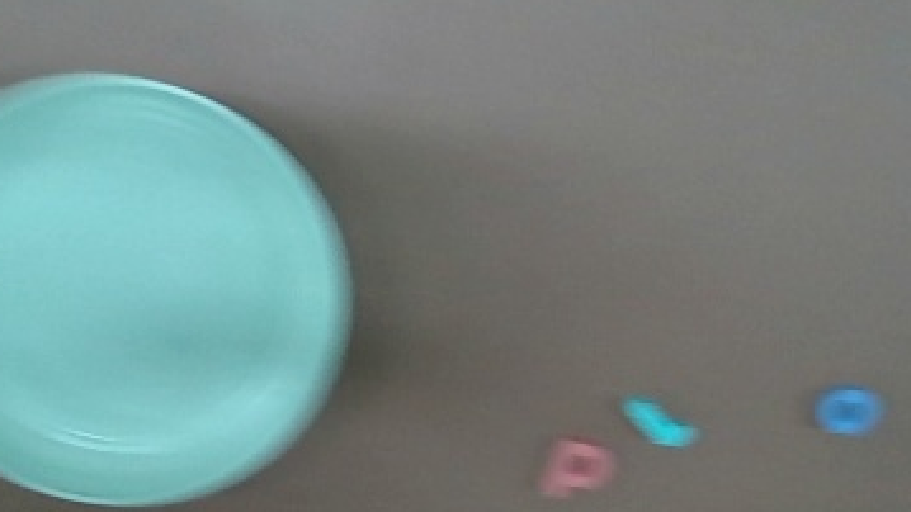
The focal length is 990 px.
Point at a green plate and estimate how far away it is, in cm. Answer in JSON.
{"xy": [110, 275], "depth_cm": 44.9}
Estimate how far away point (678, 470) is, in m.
0.50
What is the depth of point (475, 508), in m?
0.50
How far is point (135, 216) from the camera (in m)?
0.44
